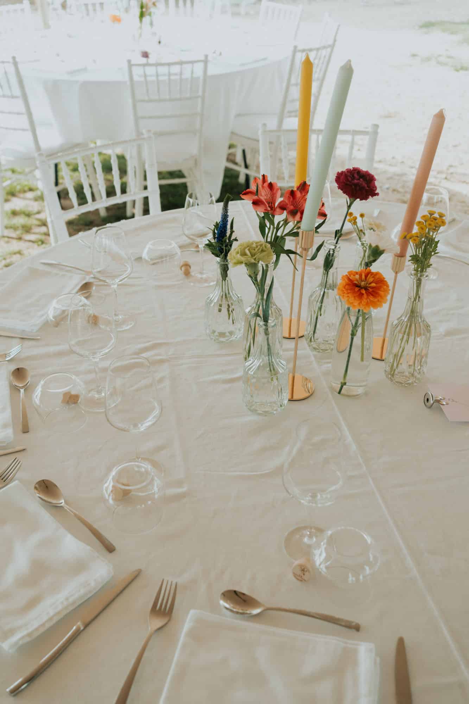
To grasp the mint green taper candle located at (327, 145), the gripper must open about 0.02 meters.
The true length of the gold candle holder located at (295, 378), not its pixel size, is 0.28 meters.
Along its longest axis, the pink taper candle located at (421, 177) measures 0.23 meters.
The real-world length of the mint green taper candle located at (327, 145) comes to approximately 0.23 meters.
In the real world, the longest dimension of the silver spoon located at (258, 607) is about 0.18 meters.
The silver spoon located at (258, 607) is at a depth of 1.02 meters.
